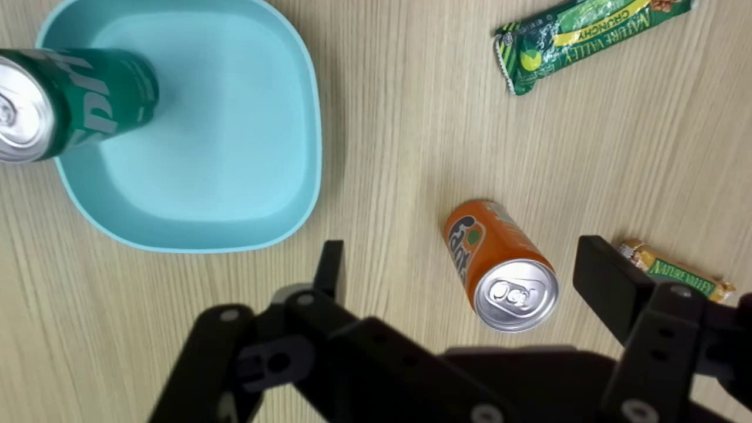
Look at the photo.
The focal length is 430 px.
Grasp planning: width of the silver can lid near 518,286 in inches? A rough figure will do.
2 in
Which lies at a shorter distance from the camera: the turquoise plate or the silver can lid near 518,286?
The silver can lid
